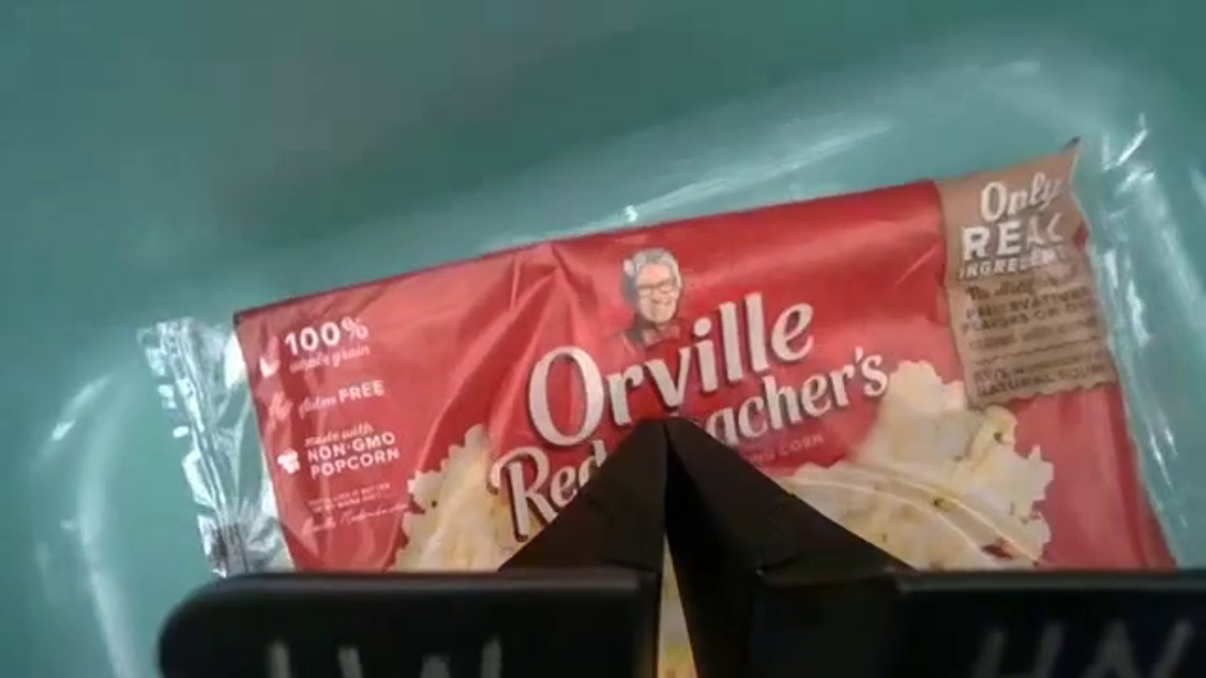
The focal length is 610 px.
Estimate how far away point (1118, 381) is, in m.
0.12
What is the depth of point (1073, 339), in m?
0.12
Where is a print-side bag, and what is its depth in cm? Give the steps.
Position in the image: (863, 328)
Edges: (204, 524), (1111, 357)
Apparent span = sqrt((1111 - 204)^2 + (524 - 357)^2) = 922 px
Actual span ≈ 17.4 cm
Depth = focal length * actual span / apparent span = 610 * 17.4 / 922 = 11.5 cm
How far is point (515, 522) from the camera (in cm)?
11.2
